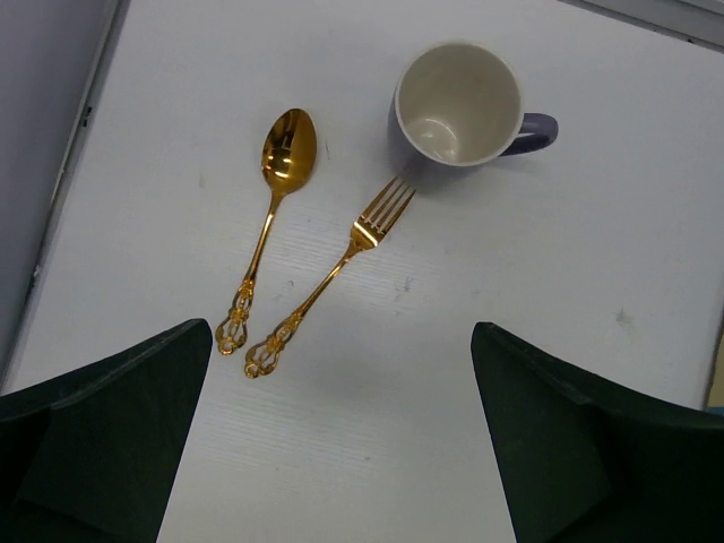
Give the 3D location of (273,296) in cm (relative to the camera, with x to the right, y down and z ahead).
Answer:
(-7.0, 1.5, 36.5)

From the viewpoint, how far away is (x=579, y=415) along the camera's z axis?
0.252 ft

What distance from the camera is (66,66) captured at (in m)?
0.359

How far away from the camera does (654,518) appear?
0.204ft

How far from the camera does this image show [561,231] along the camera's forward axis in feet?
1.251

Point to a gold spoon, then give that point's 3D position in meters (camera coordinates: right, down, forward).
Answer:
[266, 232], at (-0.075, -0.038, 0.365)

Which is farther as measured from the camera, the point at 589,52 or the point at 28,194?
the point at 589,52

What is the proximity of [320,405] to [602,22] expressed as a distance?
1.369ft

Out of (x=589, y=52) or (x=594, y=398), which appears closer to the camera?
(x=594, y=398)

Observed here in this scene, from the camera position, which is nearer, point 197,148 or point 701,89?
point 197,148

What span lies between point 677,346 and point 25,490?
0.459 m

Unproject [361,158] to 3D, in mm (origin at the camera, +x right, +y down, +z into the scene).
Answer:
(3, -101, 373)

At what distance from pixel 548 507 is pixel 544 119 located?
0.880 feet

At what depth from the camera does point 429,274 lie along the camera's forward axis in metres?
0.374

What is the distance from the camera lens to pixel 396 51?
14.90 inches

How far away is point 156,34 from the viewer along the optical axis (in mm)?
367

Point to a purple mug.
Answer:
[458, 102]

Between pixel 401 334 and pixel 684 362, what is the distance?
0.253 meters

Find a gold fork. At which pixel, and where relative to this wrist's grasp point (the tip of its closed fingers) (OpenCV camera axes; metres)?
(334, 266), offset (-0.014, -0.027, 0.220)

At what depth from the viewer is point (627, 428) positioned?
64mm
